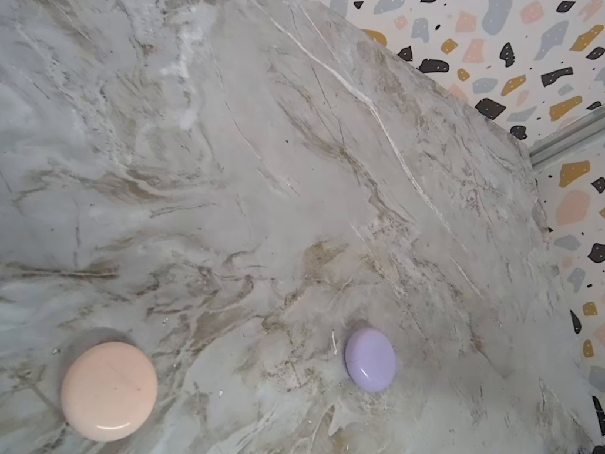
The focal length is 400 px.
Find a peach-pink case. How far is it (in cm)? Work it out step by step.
Position in the image: (107, 390)
Endpoints: (76, 358), (142, 424)
Apparent span = sqrt((142 - 76)**2 + (424 - 358)**2) = 93 px
Actual span ~ 5.0 cm
Distance from the camera = focal length * actual span / apparent span = 400 * 5.0 / 93 = 21.5 cm
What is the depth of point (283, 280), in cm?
32.9
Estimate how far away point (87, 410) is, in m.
0.208
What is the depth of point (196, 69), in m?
0.343
